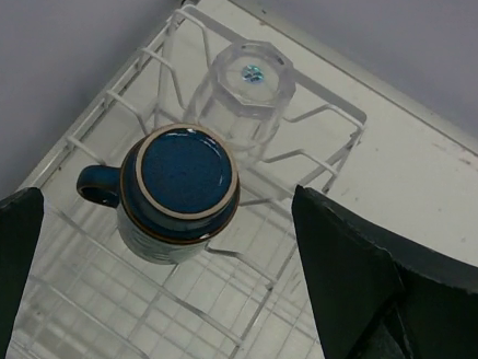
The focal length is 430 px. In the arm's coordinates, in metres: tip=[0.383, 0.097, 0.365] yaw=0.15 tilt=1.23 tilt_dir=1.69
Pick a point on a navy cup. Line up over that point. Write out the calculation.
Navy cup: at (181, 182)
Going straight down, the gripper lands at: (156, 247)
Error right in the image ≈ 0.010 m
Error up in the image ≈ 0.028 m
Image right, in the arm's axes = (cos(yaw), sin(yaw)) = (cos(0.15), sin(0.15)) = (0.989, 0.149)
Image up, in the arm's axes = (-sin(yaw), cos(yaw)) = (-0.149, 0.989)
Move = error right × image right + error up × image up = 0.010 × (0.989, 0.149) + 0.028 × (-0.149, 0.989) = (0.006, 0.029) m
Target = tip + move = (0.383, 0.097) + (0.006, 0.029) = (0.389, 0.126) m
Distance to move = √(0.006² + 0.029²) = 0.030 m
Lined up before moving (within 0.02 m)? 0.030 ≥ 0.02, so no
